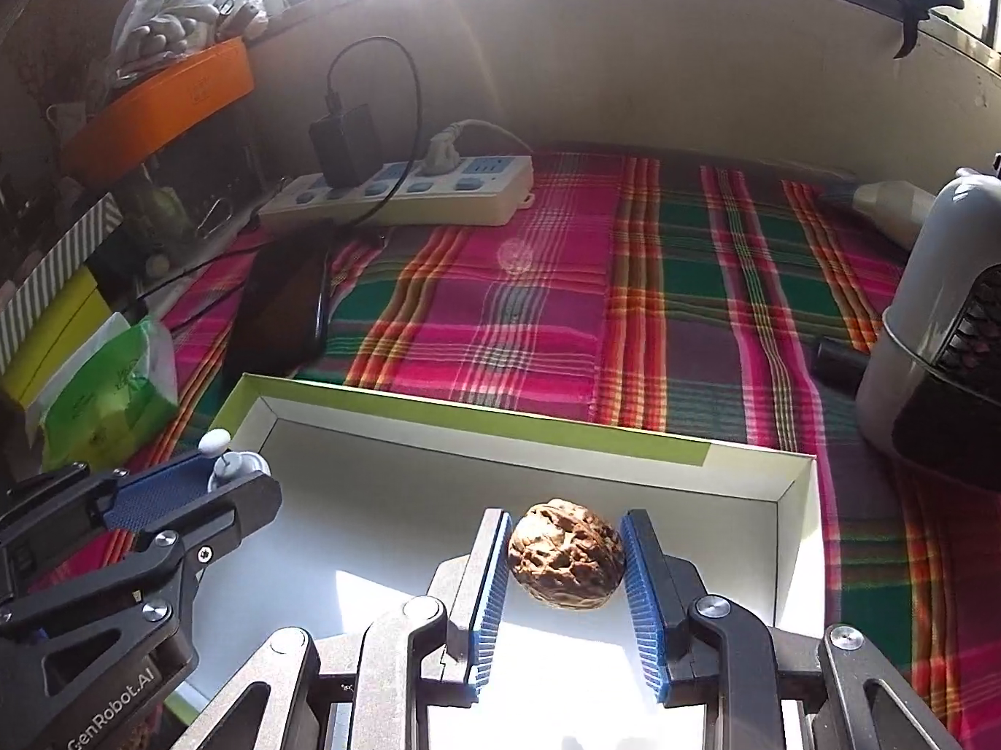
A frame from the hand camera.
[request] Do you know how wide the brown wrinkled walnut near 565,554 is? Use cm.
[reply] Around 2.8 cm across.
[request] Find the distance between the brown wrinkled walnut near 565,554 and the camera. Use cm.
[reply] 9.8 cm or so.
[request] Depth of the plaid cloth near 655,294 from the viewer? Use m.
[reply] 0.234 m, roughly.
